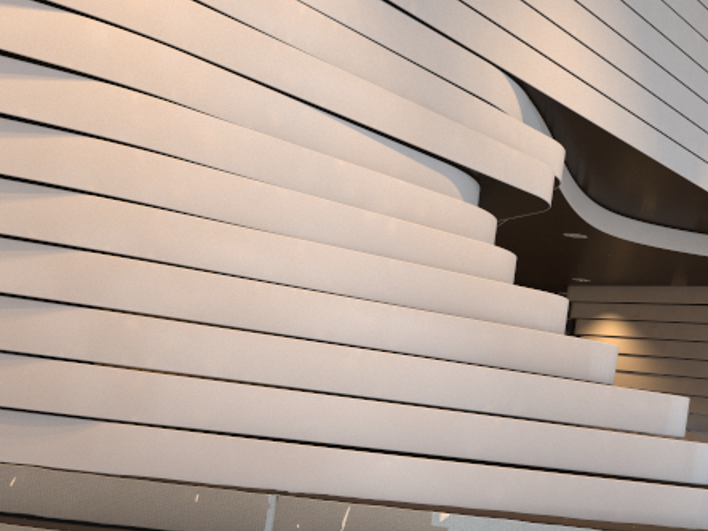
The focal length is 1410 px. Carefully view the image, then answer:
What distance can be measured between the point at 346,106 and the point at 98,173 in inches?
52.3

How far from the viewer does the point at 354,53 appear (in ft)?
19.0

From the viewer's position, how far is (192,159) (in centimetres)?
495

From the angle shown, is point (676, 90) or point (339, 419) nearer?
point (339, 419)

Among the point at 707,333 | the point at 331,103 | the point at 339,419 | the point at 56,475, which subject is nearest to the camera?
the point at 56,475

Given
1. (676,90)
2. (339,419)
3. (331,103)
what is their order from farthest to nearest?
(676,90), (331,103), (339,419)

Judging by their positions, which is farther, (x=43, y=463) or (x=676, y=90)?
(x=676, y=90)

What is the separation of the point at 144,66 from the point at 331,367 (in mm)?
1192

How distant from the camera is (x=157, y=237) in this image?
4.78 meters

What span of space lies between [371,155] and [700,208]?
493 centimetres

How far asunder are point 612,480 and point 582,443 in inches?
7.7

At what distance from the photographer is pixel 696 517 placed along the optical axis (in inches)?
215

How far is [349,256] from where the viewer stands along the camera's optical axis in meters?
5.27

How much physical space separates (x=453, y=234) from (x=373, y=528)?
156 centimetres

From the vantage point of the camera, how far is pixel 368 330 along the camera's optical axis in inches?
205

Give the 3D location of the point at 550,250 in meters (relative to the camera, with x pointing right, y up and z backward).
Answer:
(1.76, 0.13, -12.60)

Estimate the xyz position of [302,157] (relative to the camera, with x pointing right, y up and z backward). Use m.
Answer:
(-0.19, 0.40, -5.38)

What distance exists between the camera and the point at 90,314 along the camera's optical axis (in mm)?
4666

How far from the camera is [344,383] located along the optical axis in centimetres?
504

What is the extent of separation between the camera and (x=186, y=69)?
494 cm

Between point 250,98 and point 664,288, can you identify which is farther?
point 664,288

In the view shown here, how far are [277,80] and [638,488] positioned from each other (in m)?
2.06

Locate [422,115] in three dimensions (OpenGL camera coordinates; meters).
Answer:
(0.30, 0.63, -6.14)
